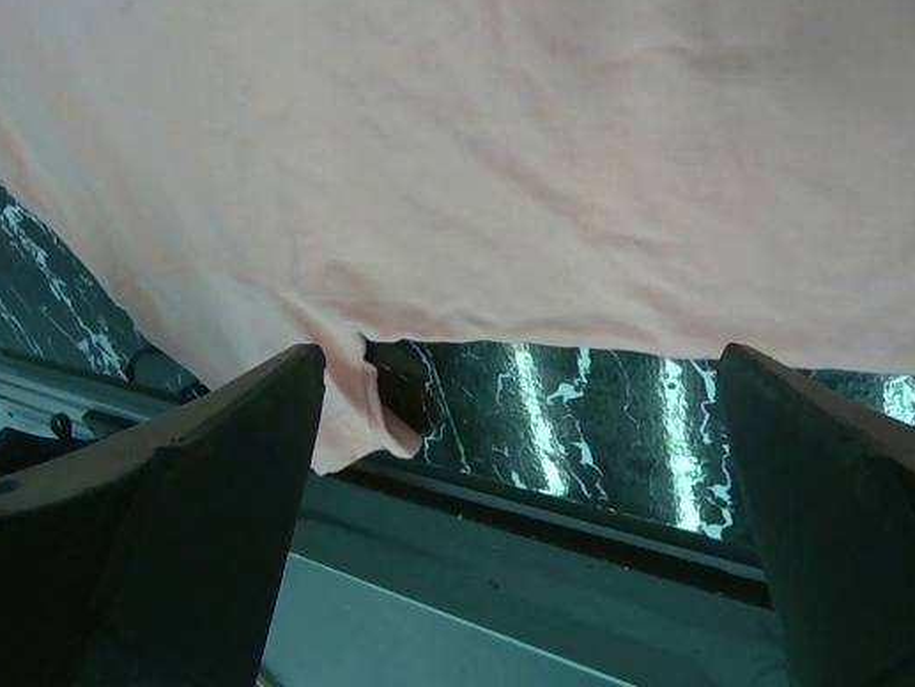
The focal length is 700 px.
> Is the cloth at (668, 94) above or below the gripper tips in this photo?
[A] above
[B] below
A
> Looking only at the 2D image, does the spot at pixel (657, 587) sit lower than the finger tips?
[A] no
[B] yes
B
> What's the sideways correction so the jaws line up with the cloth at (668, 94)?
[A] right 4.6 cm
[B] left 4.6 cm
A
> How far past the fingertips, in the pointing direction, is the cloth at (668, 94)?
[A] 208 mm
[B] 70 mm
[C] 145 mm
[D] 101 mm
D
